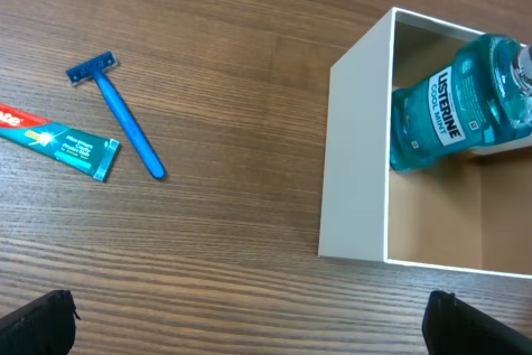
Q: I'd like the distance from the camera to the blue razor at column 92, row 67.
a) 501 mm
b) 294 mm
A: b)
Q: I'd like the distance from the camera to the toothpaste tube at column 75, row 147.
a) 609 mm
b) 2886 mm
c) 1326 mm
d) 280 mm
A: d)
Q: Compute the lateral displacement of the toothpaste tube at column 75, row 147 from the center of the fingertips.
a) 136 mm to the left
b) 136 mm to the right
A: a)
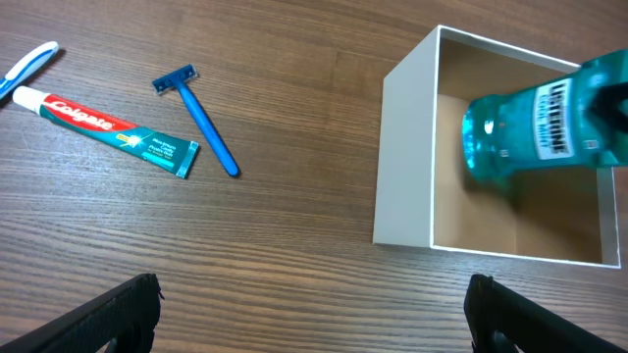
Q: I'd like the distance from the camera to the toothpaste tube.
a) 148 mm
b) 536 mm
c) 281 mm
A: c)
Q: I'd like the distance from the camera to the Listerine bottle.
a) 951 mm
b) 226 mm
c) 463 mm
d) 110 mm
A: b)
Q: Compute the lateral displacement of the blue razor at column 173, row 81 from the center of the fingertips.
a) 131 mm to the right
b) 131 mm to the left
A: b)
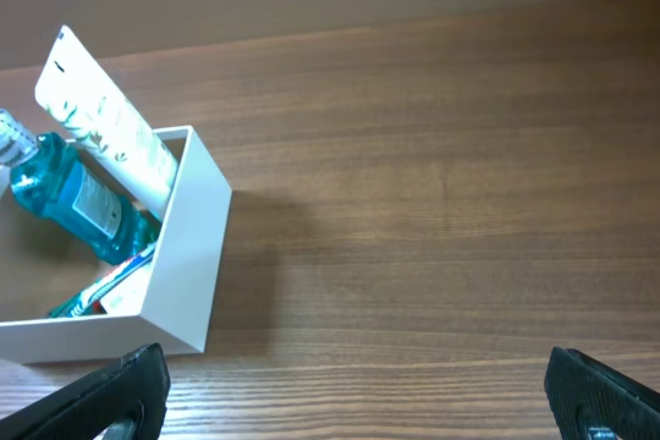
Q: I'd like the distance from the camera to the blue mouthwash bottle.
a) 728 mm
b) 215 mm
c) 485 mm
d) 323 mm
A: d)
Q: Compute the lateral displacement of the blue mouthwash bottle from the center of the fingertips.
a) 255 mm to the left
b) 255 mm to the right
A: a)
